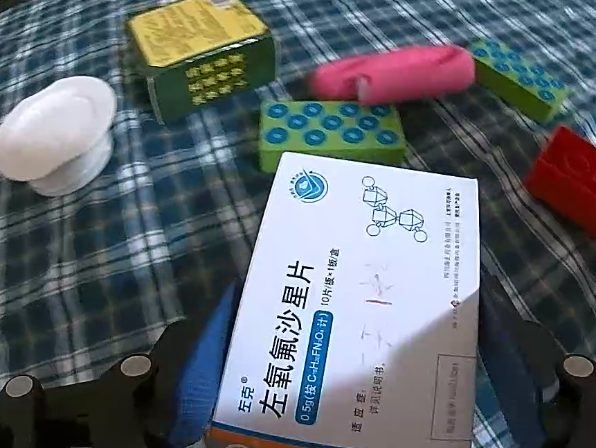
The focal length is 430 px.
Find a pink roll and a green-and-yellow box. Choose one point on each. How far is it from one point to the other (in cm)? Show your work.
Pink roll: pixel (417, 72), depth ≈ 18.9 cm
Green-and-yellow box: pixel (201, 50), depth ≈ 18.2 cm
Gap across the image ≈ 9.9 cm
Depth gap = 18.9 - 18.2 = 0.7 cm
Total distance = sqrt(gap across the image^2 + depth gap^2) = sqrt(9.9^2 + 0.7^2) = 9.9 cm
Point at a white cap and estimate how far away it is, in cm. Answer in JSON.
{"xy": [51, 141], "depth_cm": 15.4}
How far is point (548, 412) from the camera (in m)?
0.07
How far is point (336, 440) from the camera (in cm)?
8.3
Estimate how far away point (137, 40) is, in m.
0.19
